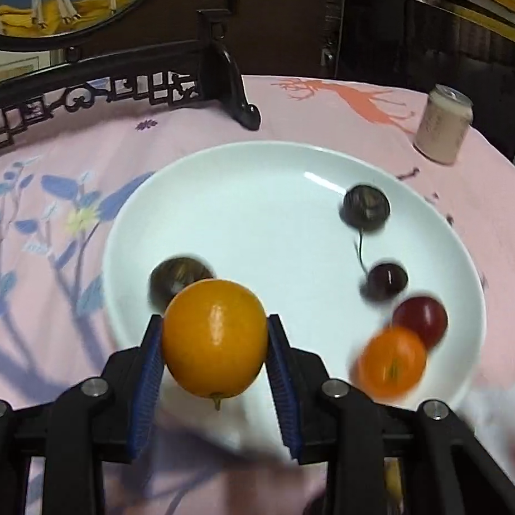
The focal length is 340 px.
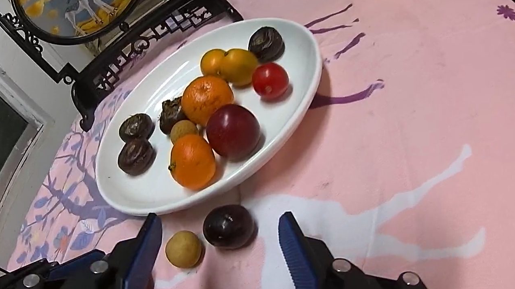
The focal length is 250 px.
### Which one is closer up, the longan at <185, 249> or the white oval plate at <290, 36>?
longan

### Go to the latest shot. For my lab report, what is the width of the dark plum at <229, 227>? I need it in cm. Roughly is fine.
3

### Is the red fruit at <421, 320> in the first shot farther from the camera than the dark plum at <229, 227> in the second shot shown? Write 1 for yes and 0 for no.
1

